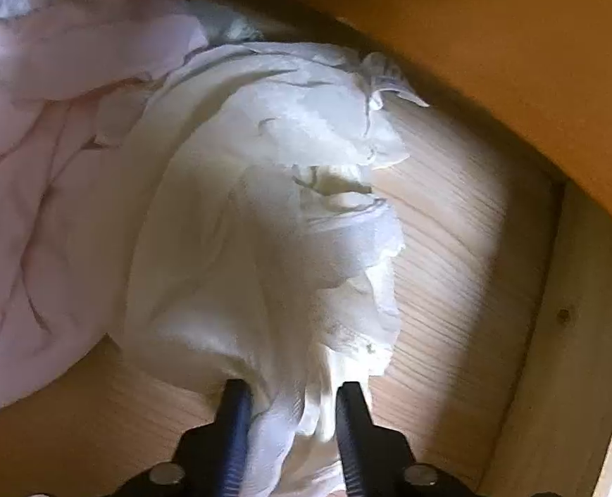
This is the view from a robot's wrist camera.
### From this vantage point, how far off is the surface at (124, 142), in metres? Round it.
0.11 metres

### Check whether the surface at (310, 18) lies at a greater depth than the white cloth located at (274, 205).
Yes

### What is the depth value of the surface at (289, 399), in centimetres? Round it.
11 centimetres

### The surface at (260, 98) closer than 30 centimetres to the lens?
Yes

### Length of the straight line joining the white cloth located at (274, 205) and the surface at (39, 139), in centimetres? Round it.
8 centimetres

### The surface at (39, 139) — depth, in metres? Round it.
0.11 metres

